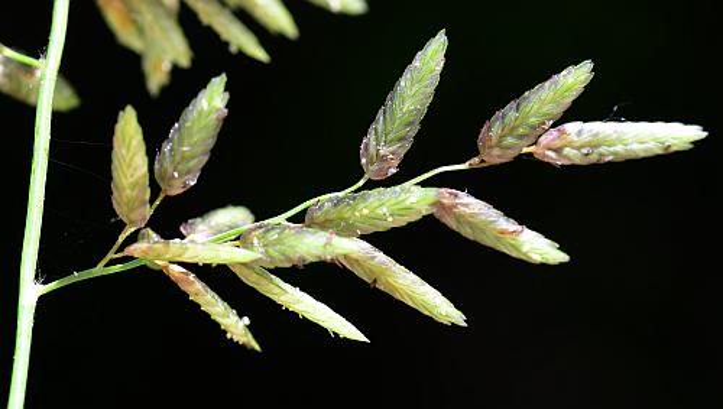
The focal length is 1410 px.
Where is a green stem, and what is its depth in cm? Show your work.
Location: (245, 227)
Edges: (41, 288), (483, 162)
Span in pixels = √((483 − 41)² + (288 − 162)²) = 460 px
True span ≈ 2.4 cm
Depth = focal length × true span ÷ span in pixels = 1410 × 2.4 ÷ 460 = 7.4 cm
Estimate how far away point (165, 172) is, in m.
0.069
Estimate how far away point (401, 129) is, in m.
0.070
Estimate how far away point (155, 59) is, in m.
0.088
